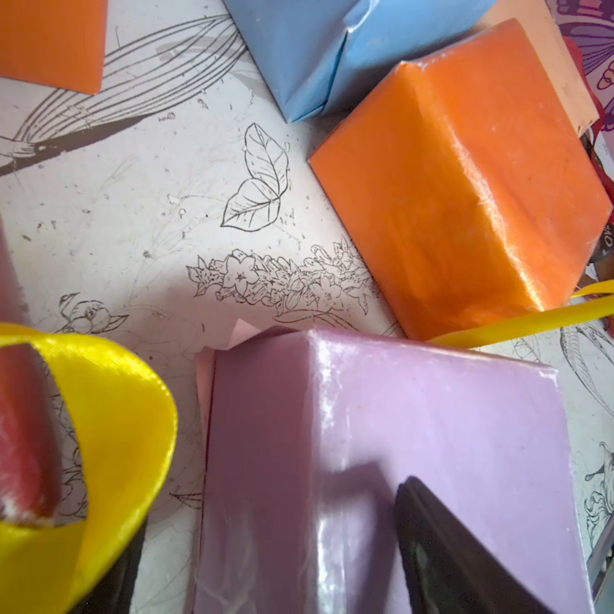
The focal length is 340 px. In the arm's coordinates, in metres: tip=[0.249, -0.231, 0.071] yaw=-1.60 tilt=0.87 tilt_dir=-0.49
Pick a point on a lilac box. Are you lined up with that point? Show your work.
Lilac box: pixel (342, 412)
Where the gripper would land, going straight down: (273, 496)
Offset right in the picture ≈ 0.012 m
Offset up in the picture ≈ 0.021 m
Picture right, in the arm's axes = (cos(yaw), sin(yaw)) = (cos(-1.60), sin(-1.60)) = (-0.029, -1.000)
Picture up, in the arm's axes = (-sin(yaw), cos(yaw)) = (1.000, -0.029)
Move = offset right × picture right + offset up × picture up = 0.012 × (-0.029, -1.000) + 0.021 × (1.000, -0.029) = (0.021, -0.013) m
New position = tip + move = (0.249, -0.231) + (0.021, -0.013) = (0.270, -0.244) m
Distance to move = √(0.021² + (-0.013)²) = 0.025 m
Lined up (within 0.02 m)? 0.025 ≥ 0.02, so no
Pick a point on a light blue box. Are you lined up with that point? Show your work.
Light blue box: pixel (325, 47)
Where the gripper would land, going straight down: (273, 496)
Offset right in the picture ≈ 0.032 m
Offset up in the picture ≈ 0.177 m
Picture right, in the arm's axes = (cos(yaw), sin(yaw)) = (cos(-1.60), sin(-1.60)) = (-0.029, -1.000)
Picture up, in the arm's axes = (-sin(yaw), cos(yaw)) = (1.000, -0.029)
Move = offset right × picture right + offset up × picture up = 0.032 × (-0.029, -1.000) + 0.177 × (1.000, -0.029) = (0.176, -0.037) m
New position = tip + move = (0.249, -0.231) + (0.176, -0.037) = (0.425, -0.268) m
Distance to move = √(0.176² + (-0.037)²) = 0.180 m
Lined up (within 0.02 m)? 0.180 ≥ 0.02, so no
